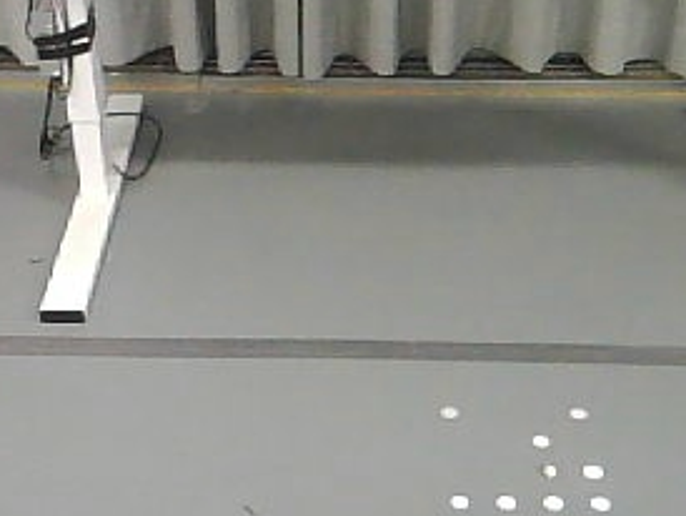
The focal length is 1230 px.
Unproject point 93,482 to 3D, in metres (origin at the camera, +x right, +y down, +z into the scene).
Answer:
(-0.287, 0.258, 1.411)

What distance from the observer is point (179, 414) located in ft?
4.97

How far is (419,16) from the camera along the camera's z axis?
230.5cm

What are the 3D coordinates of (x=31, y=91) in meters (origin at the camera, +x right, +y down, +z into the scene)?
(-0.570, -0.303, 2.292)

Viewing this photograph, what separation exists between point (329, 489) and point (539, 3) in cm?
116.2

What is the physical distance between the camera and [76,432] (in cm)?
148.6

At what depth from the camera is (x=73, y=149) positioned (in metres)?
2.07

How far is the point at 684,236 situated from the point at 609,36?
0.54 metres

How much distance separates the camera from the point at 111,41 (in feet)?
7.59

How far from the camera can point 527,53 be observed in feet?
7.54

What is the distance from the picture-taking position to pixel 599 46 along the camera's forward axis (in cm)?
229.1

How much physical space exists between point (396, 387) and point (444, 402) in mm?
66

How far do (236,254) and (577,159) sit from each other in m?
0.63

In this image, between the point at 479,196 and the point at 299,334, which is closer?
the point at 299,334

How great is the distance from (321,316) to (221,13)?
2.532 ft

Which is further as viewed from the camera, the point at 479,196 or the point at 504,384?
the point at 479,196

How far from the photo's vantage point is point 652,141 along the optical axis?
2.15 metres

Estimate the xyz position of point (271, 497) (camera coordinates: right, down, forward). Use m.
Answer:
(-0.081, 0.272, 1.391)

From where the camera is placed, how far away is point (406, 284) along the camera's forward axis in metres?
1.77

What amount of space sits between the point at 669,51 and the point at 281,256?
0.93 metres
